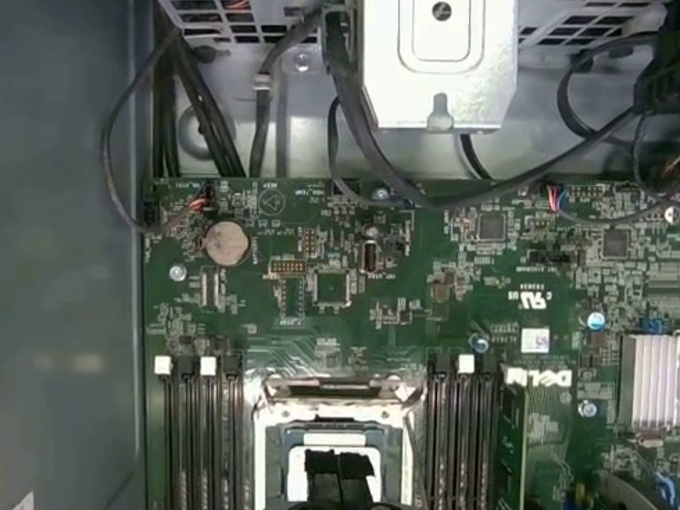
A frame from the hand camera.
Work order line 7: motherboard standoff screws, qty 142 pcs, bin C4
Prompt: The surface at (361, 97) and the surface at (516, 364): how much farther off is the second one in cm?
Response: around 8.6cm

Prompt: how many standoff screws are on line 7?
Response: 142 pcs

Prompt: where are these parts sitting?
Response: inside an open metal computer case

Prompt: Work out how far the point at pixel (439, 21) is from the camera's viewpoint. I need it in cm.
Response: around 17.5cm

Prompt: How far apart, point to point, are the surface at (343, 173) and the point at pixel (439, 21) in cm?
Response: around 10.5cm

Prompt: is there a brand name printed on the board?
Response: Yes, it says Dell in white letters on the right side.

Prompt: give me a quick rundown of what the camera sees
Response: It's a view into an open computer case with a green motherboard. A CPU socket sits at the bottom center with memory slots on both sides, and the dark gripper tips reach in over it. Black cables run across the top near a shiny metal bracket or housing, and there's a silver finned heatsink at the right edge.

